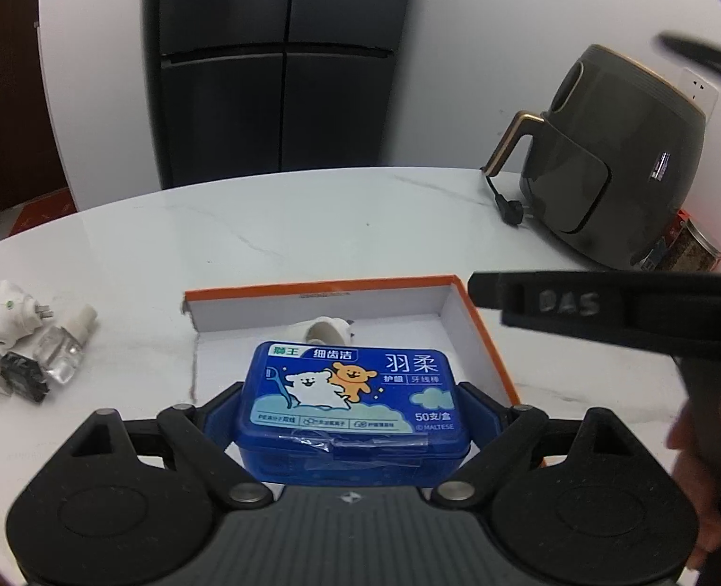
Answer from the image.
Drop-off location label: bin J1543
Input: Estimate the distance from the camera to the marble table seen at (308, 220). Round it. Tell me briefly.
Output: It's about 0.41 metres away.
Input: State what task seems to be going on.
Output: Moving a floss-pick box into or out of an open box
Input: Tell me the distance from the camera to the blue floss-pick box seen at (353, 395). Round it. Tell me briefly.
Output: Roughly 0.12 metres from the viewpoint.
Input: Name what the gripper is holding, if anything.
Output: A blue floss-pick box
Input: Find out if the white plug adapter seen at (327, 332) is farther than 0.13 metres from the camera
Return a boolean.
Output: true
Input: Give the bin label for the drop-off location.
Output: J1543
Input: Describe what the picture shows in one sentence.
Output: A black gripper holds a blue box with cartoon animals on its lid above an open white box with an orange rim on a white marble-look table, with a dark air fryer and some small items nearby.
